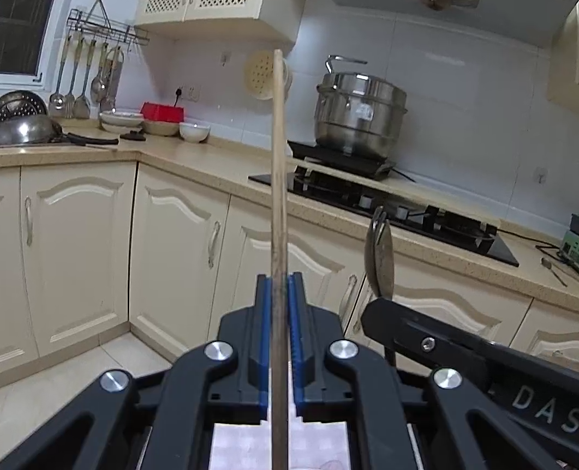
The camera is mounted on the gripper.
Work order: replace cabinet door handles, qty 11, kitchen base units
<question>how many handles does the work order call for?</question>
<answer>11 handles</answer>
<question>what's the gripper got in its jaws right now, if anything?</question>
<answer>a thin wooden stick, like a chopstick</answer>
<question>Depth reading at the point at (171, 70) (millimeters)? Reply in plain English.</question>
<answer>It's roughly 1618 mm from the lens.</answer>
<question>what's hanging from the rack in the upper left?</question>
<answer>metal cooking utensils</answer>
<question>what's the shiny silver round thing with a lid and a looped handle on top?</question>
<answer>It's a metal pot, like a steamer or stockpot.</answer>
